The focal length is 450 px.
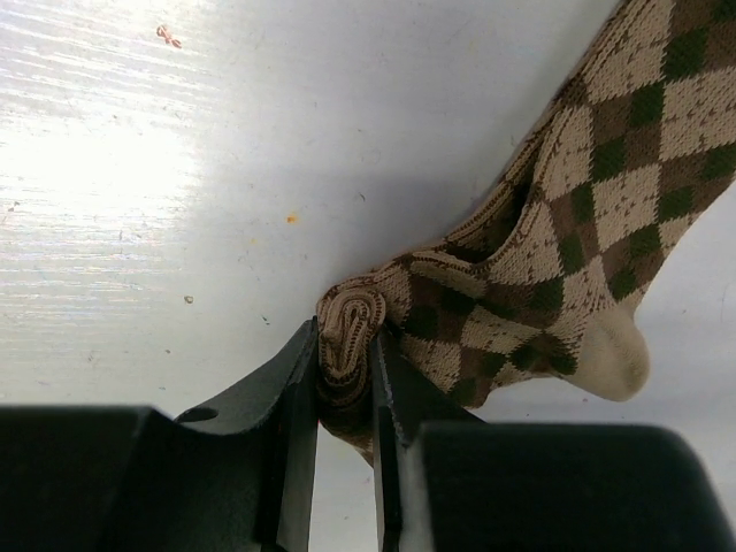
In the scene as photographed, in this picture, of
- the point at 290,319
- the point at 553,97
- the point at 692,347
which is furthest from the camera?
the point at 692,347

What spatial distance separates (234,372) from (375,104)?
0.104 metres

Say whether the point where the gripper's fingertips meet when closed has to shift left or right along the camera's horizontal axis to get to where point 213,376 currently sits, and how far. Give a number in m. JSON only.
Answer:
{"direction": "left", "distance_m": 0.050}

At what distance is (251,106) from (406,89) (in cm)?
4.3

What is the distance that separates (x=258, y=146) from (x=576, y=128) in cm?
9.1

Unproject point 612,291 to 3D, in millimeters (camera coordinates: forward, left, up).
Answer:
(159, -87, -4)

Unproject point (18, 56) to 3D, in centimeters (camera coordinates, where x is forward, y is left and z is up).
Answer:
(10.5, 8.2, 5.3)

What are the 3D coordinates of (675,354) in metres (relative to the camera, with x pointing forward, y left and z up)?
(0.201, -0.140, -0.034)

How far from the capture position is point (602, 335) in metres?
0.158

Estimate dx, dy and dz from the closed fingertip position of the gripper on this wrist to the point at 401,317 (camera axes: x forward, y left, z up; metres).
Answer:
(-0.001, -0.018, 0.005)

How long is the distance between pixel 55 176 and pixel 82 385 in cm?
7.6

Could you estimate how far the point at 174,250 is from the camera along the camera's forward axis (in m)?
0.137

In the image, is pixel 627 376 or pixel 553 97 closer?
pixel 553 97

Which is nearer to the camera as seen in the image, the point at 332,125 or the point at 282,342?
the point at 332,125

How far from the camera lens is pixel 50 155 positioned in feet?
0.385

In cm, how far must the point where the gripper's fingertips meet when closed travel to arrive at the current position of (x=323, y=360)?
3.5

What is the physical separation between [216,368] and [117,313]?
0.038 meters

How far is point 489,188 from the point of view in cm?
14.3

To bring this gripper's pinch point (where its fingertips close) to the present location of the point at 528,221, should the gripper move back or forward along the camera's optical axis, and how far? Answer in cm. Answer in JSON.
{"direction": "back", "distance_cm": 1.9}

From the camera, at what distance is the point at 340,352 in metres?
0.135

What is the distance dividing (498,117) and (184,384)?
0.457 ft

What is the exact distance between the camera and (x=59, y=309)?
0.140 metres

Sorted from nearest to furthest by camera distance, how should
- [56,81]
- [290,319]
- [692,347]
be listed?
[56,81]
[290,319]
[692,347]

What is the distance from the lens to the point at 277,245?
0.464 feet

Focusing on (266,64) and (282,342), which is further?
(282,342)

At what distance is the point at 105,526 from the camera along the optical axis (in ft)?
0.097

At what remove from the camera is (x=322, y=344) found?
12.8cm
